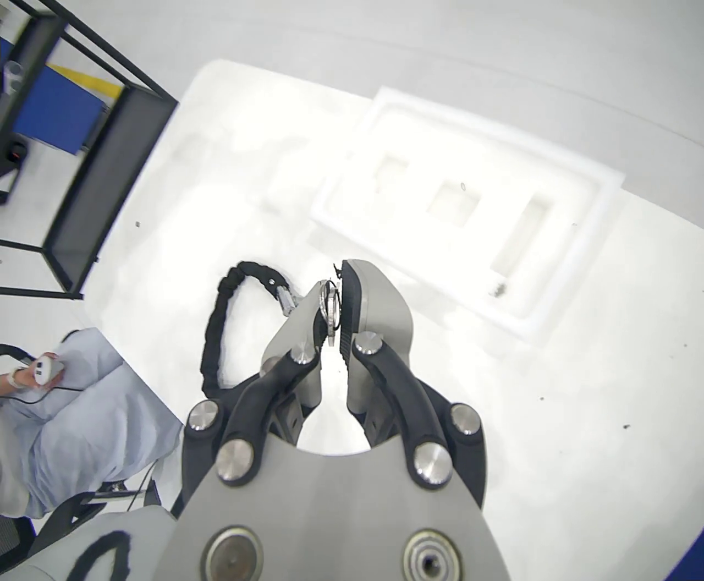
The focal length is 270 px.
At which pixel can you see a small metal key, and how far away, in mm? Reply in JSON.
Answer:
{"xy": [333, 314], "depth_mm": 108}

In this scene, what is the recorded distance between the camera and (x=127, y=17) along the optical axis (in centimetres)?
161.5

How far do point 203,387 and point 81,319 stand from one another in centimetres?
156.6

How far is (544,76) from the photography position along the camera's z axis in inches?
33.17

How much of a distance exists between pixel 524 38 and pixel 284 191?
117.1 cm

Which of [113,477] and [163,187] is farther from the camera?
[113,477]

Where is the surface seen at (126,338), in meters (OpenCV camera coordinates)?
(-0.405, 0.111, 0.475)

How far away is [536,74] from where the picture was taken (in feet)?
2.79

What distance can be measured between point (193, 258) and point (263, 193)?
167 mm

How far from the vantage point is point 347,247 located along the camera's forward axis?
374 millimetres

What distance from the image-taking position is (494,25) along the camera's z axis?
0.91 meters

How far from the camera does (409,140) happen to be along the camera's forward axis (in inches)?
12.93

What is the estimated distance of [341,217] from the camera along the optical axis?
0.34m

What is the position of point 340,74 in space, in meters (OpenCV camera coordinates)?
(-0.010, -0.855, 1.061)

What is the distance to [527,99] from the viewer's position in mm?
857

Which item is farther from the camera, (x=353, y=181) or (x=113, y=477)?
(x=113, y=477)

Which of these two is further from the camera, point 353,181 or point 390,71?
point 390,71

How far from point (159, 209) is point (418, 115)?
0.47 metres
